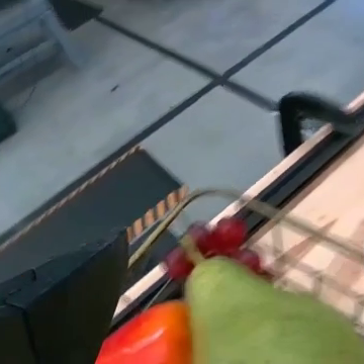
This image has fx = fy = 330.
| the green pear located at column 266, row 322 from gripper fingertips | 0.036 metres |
